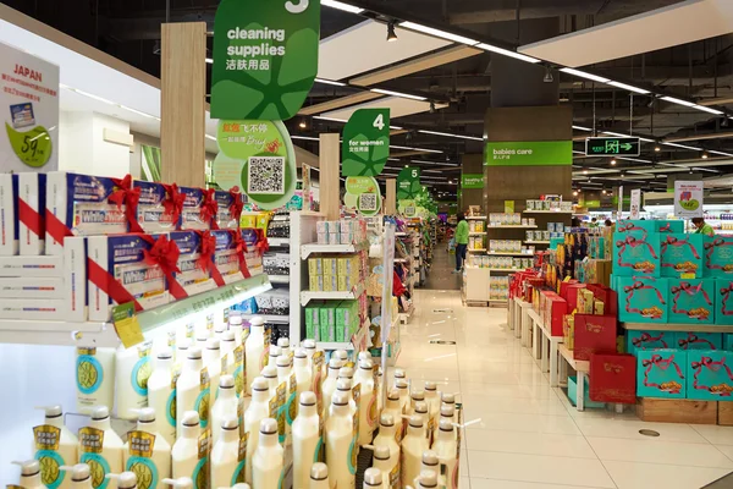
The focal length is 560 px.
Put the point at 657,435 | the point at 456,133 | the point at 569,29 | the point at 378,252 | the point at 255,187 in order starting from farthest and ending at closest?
the point at 456,133 → the point at 569,29 → the point at 378,252 → the point at 657,435 → the point at 255,187

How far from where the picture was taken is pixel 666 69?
12.7 meters

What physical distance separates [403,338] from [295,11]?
574cm

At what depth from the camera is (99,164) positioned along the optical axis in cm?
904

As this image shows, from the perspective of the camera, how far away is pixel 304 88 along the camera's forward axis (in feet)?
10.1

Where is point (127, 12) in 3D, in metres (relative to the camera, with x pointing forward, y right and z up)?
(9.38, -3.97, 3.85)

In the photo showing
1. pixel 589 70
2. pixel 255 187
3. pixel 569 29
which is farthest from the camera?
pixel 569 29

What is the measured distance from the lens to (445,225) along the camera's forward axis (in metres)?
51.5

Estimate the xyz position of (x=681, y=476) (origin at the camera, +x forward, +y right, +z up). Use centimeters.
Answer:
(378, 211, -155)

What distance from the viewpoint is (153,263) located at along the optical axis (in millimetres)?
1476

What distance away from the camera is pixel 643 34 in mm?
6641

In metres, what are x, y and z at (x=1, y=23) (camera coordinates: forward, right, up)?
(4.74, -3.07, 1.86)

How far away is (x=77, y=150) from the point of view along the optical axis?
29.2 feet

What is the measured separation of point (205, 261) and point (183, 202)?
23 centimetres

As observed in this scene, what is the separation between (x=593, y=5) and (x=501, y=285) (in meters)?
5.19

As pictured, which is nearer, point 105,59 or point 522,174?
point 105,59

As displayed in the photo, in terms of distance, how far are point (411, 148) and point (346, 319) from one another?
681 inches

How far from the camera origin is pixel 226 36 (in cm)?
312

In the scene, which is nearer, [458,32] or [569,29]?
[458,32]

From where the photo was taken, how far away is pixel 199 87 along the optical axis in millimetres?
2564

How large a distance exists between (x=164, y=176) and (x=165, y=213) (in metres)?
0.93

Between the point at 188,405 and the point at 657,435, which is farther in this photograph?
the point at 657,435

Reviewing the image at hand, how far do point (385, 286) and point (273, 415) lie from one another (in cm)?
109
